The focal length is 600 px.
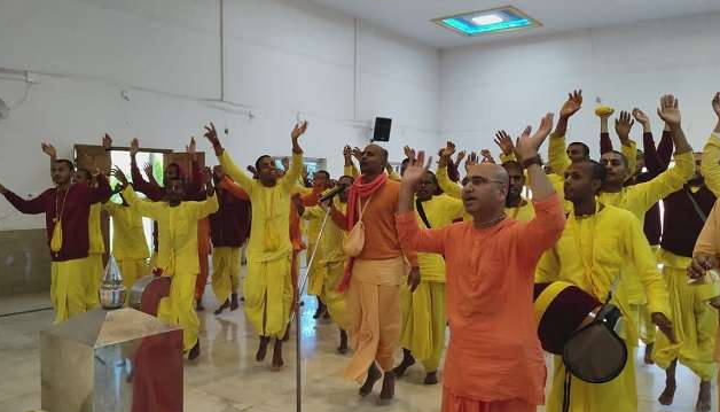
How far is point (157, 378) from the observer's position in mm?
1544

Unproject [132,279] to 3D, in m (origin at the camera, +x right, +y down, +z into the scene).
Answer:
(-2.53, 0.82, 6.61)

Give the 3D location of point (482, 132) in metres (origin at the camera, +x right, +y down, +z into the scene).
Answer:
(3.04, -1.82, 14.82)

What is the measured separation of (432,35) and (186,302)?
35.2 ft

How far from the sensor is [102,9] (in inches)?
328

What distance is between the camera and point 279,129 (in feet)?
36.2

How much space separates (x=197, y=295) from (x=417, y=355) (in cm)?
301

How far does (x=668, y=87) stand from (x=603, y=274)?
11179 mm

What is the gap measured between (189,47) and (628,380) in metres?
8.40

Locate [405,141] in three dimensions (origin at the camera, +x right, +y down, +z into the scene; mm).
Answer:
(1101, -1560, 14483)

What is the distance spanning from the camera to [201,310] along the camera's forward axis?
24.2 ft

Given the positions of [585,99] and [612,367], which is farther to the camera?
[585,99]

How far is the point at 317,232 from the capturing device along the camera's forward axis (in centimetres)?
747

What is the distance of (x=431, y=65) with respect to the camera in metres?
15.3

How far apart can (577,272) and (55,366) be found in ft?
7.88

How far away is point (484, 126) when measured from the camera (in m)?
14.8

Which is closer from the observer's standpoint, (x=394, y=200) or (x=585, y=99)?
(x=394, y=200)

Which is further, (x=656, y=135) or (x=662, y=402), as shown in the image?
(x=656, y=135)

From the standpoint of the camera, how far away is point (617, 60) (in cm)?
1298

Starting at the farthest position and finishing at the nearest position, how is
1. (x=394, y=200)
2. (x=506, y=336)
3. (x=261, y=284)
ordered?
(x=261, y=284) → (x=394, y=200) → (x=506, y=336)

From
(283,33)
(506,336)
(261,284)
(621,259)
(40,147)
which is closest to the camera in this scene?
(506,336)

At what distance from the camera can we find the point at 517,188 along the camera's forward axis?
4486mm

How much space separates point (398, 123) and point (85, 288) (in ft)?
31.9
